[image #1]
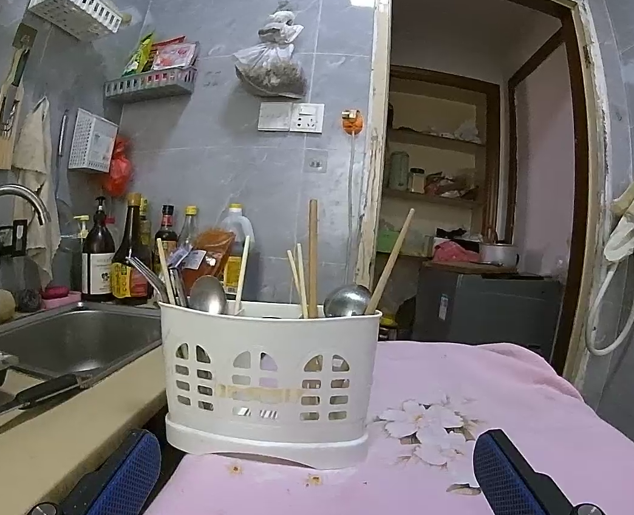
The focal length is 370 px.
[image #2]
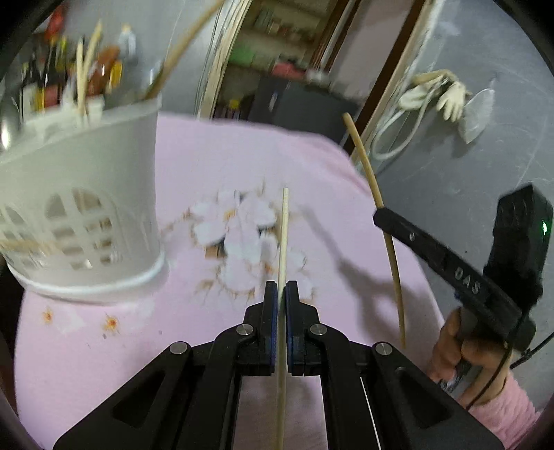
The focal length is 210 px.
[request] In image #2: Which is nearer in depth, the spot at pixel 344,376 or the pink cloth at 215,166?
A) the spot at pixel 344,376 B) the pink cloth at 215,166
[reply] A
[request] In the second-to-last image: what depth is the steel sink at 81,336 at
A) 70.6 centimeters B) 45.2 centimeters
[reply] A
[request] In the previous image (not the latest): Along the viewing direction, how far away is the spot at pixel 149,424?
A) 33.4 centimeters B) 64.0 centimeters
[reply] A
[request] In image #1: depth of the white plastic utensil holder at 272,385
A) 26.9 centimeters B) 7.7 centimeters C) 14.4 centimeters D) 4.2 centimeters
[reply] A
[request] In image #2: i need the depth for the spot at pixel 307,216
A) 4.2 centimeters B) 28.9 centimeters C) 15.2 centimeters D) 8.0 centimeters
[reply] B
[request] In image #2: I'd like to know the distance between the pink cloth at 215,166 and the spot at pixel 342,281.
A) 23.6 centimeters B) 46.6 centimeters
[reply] A
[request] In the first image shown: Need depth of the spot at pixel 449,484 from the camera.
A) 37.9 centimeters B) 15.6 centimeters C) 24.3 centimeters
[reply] C
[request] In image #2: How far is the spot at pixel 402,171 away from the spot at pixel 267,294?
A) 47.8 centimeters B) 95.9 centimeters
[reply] B
